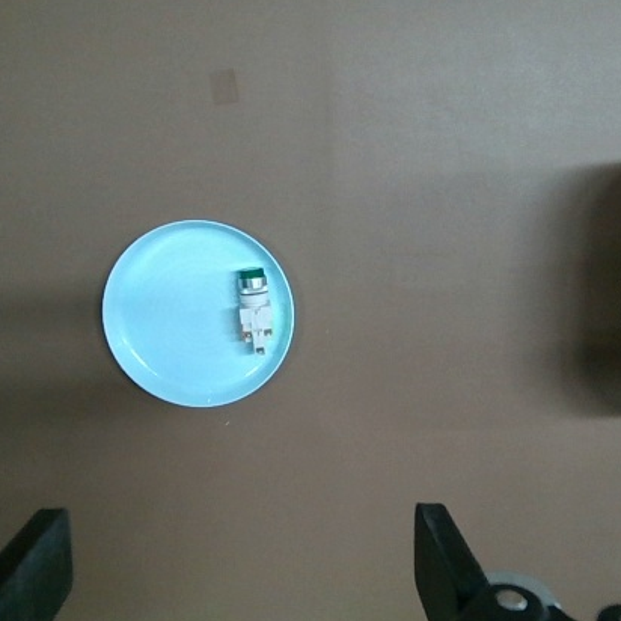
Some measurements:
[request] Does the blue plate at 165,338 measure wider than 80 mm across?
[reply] Yep.
